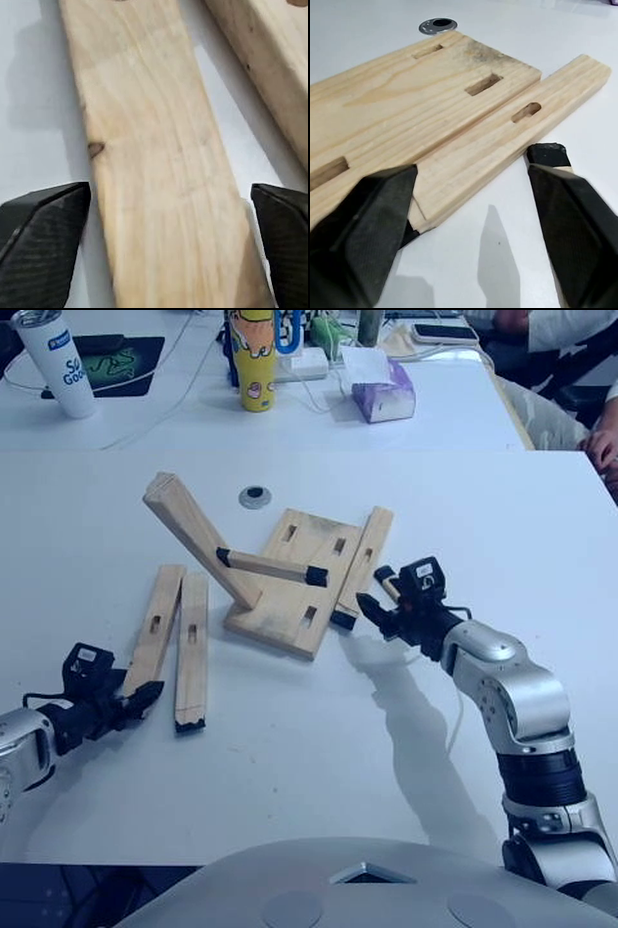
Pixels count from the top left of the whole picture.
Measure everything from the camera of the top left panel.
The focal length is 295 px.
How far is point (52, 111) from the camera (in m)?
0.11
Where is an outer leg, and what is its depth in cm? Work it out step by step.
Pixel: (150, 161)
Edges: (91, 162), (220, 138)
Apparent size = √((220 − 91)² + (162 − 138)²) = 131 px
Actual size ≈ 3.9 cm
Distance = focal length × actual size / apparent size = 295 × 3.9 / 131 = 8.8 cm
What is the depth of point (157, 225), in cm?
8.1
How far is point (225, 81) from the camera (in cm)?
12.4
